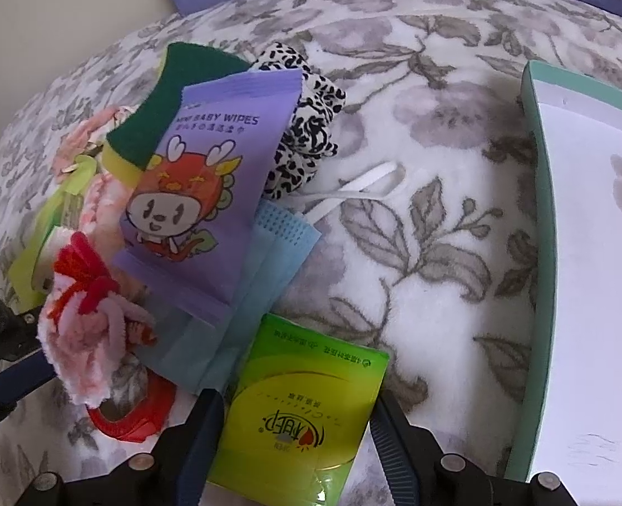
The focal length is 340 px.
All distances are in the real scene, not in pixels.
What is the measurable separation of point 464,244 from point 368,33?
177 mm

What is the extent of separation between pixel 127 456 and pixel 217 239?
13.2 cm

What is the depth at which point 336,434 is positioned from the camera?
99mm

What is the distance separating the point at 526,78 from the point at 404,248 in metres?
0.123

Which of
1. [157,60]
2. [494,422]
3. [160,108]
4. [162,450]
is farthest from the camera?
[157,60]

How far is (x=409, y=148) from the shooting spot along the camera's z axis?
0.562ft

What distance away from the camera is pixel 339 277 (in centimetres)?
15.2

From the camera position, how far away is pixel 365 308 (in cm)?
14.3

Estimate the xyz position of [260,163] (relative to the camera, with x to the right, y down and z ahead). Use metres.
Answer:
(-0.017, -0.032, 0.118)

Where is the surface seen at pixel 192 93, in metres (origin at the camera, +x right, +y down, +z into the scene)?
(-0.054, -0.077, 0.143)

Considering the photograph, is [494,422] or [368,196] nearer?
[494,422]

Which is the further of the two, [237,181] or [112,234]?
[112,234]

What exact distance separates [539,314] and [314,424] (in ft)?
0.311

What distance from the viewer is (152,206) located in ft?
0.374

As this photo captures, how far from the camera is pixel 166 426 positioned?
0.462 feet

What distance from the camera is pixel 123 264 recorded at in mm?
127

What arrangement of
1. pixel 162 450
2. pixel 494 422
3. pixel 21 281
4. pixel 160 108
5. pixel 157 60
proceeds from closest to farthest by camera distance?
pixel 162 450 < pixel 494 422 < pixel 160 108 < pixel 21 281 < pixel 157 60

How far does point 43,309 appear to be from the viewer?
10.6 cm

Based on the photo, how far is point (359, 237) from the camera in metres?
0.157

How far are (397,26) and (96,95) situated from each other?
33.9 centimetres

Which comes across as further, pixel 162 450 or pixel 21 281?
pixel 21 281

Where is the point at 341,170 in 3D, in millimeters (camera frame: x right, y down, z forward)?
(16, -44, 175)

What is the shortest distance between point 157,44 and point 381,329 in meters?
0.408
